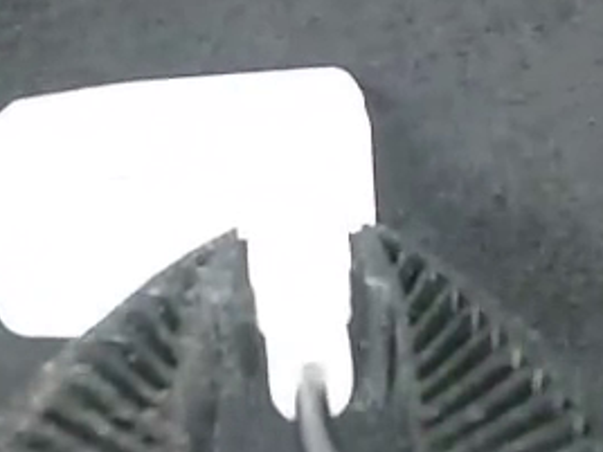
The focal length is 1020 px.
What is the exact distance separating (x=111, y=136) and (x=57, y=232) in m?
0.014

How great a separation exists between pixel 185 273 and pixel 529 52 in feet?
0.181

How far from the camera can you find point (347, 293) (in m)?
0.127

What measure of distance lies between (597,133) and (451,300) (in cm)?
4.1

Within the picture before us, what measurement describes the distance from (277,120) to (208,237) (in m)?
0.017

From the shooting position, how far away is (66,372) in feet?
0.334

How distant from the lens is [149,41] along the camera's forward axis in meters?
0.134

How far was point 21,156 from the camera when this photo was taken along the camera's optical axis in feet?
0.420

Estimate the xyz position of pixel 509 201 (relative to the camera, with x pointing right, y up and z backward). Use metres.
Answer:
(0.030, 0.003, -0.144)

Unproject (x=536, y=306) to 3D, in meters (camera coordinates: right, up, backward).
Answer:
(0.035, -0.012, -0.150)

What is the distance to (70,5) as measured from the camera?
5.22 inches

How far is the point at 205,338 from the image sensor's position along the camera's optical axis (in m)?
0.111

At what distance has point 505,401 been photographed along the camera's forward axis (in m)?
0.099

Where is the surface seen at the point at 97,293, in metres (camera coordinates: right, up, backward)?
(-0.026, -0.008, -0.133)

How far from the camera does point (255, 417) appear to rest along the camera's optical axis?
0.156 metres

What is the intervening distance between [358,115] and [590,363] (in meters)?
0.054

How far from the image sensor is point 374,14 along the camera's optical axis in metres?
0.133

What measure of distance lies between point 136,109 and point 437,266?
1.65 inches
